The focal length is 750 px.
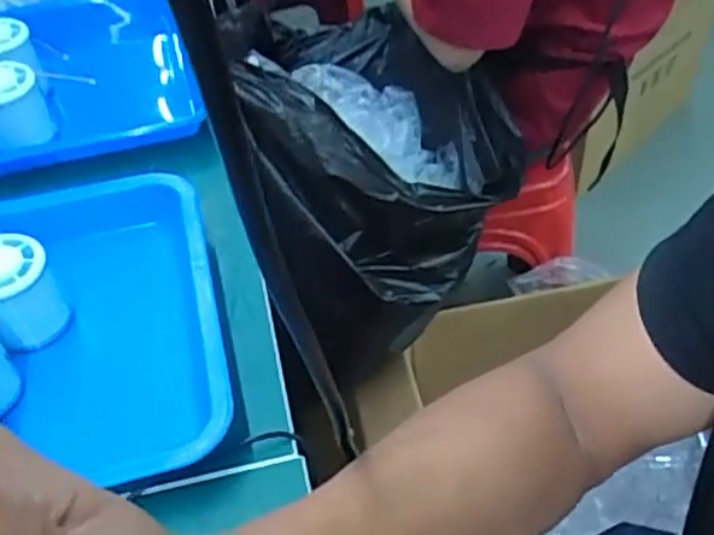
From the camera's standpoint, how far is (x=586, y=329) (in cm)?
35.4

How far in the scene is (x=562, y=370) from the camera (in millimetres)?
349

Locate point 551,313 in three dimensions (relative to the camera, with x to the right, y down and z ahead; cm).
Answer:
(27.0, 6.5, 101.6)

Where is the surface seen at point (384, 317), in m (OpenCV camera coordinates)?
(0.035, 0.063, 0.914)

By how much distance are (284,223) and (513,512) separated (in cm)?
54.3

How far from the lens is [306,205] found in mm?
767

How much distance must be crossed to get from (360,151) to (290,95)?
0.084 m

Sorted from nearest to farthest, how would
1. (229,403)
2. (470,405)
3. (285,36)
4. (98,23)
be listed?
(470,405), (229,403), (98,23), (285,36)

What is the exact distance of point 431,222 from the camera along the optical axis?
2.565ft

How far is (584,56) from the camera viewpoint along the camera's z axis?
864 millimetres

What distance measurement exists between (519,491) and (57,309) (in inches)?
14.25

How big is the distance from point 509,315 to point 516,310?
0.012m

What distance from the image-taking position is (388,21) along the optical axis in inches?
41.48

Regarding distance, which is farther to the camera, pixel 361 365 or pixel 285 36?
pixel 285 36

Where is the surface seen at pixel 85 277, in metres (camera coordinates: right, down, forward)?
(-0.206, 0.010, 0.587)

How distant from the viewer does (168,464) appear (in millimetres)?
420

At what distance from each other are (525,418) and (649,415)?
0.056m

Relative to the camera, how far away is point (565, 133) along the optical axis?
96.7cm

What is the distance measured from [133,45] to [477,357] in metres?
0.566

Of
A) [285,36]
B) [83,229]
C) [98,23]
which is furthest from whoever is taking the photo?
[285,36]

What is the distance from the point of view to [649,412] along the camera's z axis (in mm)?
320

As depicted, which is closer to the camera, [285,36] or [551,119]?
[551,119]

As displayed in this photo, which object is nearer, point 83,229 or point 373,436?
point 83,229
